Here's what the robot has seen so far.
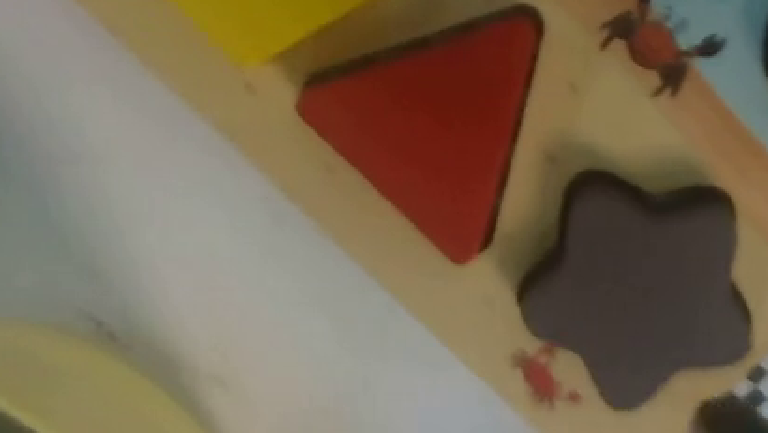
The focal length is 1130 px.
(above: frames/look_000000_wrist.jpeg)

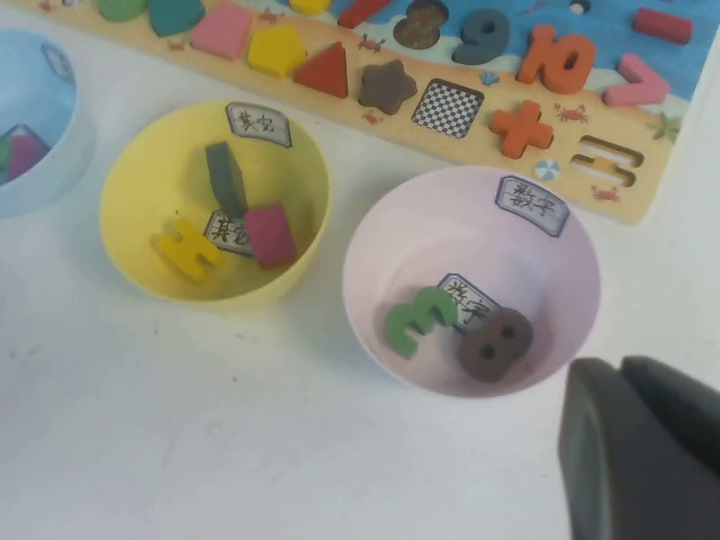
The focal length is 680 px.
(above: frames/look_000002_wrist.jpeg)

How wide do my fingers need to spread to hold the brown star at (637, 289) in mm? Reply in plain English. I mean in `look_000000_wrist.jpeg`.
Looks like 35 millimetres.

